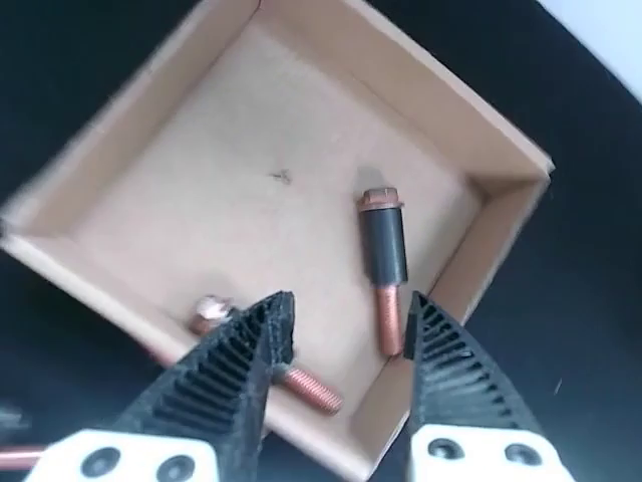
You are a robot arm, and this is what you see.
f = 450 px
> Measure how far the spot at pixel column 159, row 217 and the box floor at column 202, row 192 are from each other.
22 millimeters
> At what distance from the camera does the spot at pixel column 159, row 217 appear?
203 millimeters
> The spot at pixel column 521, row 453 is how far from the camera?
78 millimeters
